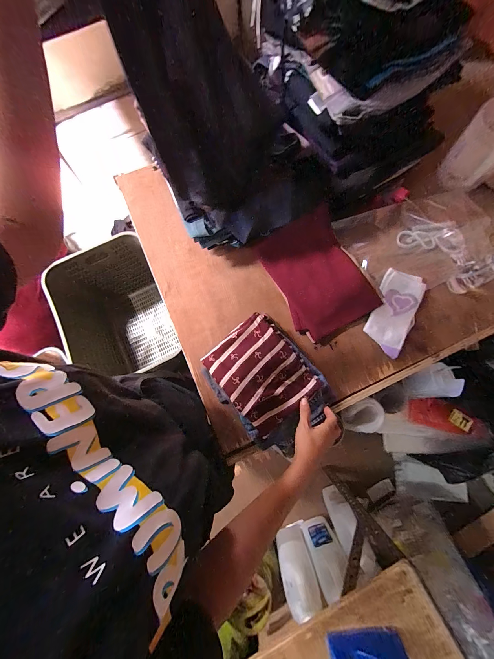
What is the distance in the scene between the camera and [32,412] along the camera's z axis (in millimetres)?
193

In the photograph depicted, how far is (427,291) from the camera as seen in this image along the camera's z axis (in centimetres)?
60.7

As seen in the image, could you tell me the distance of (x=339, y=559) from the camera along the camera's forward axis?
35.21 inches

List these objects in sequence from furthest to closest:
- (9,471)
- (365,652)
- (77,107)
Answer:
(77,107) → (365,652) → (9,471)

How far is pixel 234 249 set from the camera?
0.658m

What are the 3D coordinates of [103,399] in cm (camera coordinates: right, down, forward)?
(-14.0, 6.9, 24.7)

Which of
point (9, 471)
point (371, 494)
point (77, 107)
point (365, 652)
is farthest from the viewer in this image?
point (77, 107)

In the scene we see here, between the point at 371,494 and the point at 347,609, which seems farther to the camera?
the point at 371,494

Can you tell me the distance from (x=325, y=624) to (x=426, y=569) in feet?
1.364

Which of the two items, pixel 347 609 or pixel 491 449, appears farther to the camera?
pixel 491 449

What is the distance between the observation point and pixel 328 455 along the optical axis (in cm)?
121.7

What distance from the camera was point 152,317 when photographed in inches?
50.93

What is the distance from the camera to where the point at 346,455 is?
120.6cm

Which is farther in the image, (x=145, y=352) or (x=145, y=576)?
(x=145, y=352)

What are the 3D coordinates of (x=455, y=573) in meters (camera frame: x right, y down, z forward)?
(0.637, 0.745, 0.775)

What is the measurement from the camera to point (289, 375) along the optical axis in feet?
1.700

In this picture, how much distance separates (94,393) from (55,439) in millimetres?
55

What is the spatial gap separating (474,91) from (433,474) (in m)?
1.387

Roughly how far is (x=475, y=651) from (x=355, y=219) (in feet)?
3.689

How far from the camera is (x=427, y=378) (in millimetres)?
609

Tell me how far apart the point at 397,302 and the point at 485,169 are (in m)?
0.372

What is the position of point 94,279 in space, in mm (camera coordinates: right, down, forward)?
(-690, -225, 1148)

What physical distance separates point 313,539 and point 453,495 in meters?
0.708
